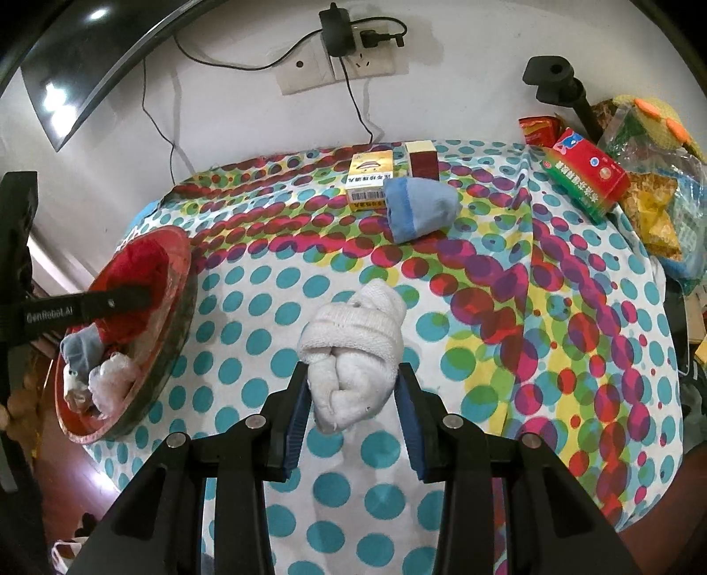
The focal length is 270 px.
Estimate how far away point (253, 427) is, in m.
0.07
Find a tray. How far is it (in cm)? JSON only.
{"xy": [177, 310], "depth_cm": 21.2}
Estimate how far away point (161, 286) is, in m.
0.18
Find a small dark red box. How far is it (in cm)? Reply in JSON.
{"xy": [422, 162], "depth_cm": 22.9}
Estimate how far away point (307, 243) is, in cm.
27.1
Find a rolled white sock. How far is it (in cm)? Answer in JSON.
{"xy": [354, 345], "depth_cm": 10.6}
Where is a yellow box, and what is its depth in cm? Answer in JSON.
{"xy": [369, 179], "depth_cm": 26.3}
